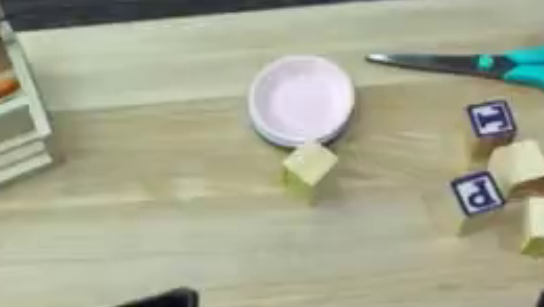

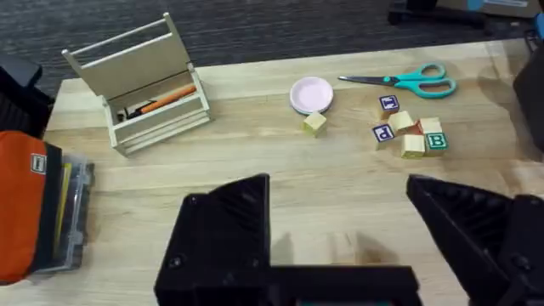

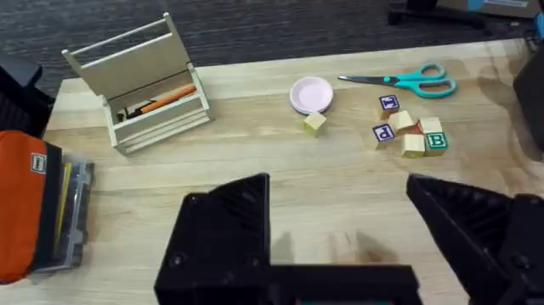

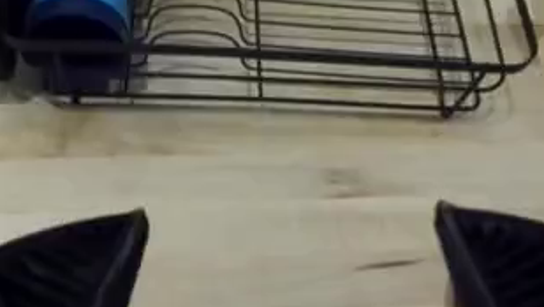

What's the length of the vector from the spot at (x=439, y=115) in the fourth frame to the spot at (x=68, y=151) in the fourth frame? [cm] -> Straight line: 31.6 cm.
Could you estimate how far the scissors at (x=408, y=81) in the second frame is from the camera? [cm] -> Estimated at 58.3 cm.
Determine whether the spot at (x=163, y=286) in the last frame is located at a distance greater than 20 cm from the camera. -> yes
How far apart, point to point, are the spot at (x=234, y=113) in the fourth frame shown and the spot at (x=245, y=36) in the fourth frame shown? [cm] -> I'd say 8.7 cm.
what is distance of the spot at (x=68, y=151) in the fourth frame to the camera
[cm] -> 51.0 cm.
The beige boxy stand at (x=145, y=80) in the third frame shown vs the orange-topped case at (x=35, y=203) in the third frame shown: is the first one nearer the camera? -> no
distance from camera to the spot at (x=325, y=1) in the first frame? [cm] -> Estimated at 190.1 cm.
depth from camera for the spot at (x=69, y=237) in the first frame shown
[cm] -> 56.1 cm.
